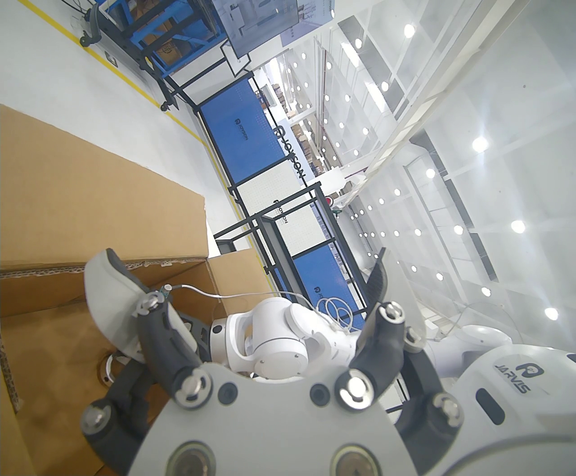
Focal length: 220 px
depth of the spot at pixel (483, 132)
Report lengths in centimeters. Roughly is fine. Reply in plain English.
Looking through the camera, the spot at pixel (483, 132) is about 348 cm away.
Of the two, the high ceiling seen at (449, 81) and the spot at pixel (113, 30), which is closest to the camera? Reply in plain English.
In this photo, of the high ceiling seen at (449, 81) and the spot at pixel (113, 30), the one closer to the camera is the spot at pixel (113, 30).
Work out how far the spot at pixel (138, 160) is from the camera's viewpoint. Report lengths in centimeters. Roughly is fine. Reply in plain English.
From the viewpoint of this photo, the spot at pixel (138, 160) is 161 cm away.
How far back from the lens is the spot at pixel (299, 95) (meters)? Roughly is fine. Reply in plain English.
Measured from the camera, the spot at pixel (299, 95) is 5.43 m away.
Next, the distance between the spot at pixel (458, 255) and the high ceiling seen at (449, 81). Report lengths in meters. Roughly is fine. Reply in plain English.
The distance from the spot at pixel (458, 255) to the high ceiling seen at (449, 81) is 3.57 m.
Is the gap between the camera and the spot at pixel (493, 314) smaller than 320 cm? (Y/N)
N
